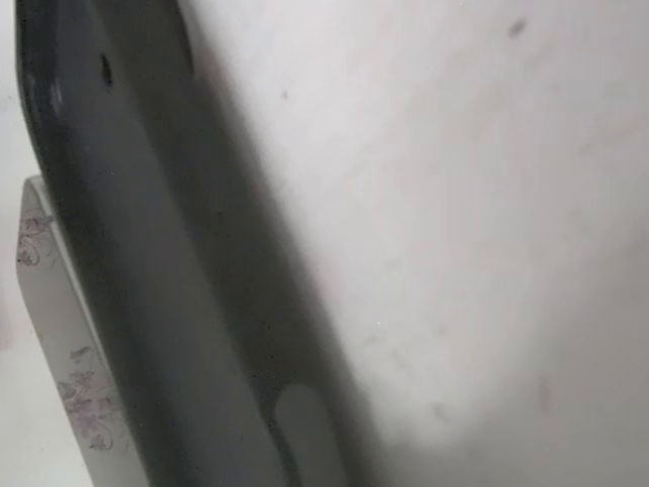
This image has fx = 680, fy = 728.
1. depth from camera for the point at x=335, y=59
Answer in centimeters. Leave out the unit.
7.8
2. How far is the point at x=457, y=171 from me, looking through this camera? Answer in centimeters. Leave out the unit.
6.7
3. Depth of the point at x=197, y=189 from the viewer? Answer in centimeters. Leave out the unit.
9.5
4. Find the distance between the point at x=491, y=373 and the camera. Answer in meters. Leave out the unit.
0.070
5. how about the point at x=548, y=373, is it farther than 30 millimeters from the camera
Yes
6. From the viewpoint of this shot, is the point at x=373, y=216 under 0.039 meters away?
No
